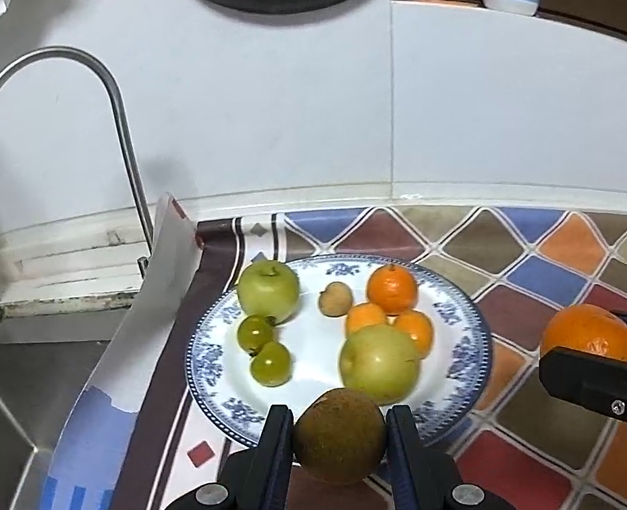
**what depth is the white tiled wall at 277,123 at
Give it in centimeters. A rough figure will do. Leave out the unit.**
39

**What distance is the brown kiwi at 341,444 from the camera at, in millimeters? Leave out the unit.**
102

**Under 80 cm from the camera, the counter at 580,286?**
Yes.

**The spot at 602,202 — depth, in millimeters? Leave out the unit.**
403

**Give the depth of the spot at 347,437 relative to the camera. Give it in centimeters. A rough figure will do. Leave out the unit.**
10

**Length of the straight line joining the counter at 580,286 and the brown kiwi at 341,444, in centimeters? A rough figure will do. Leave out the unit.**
35

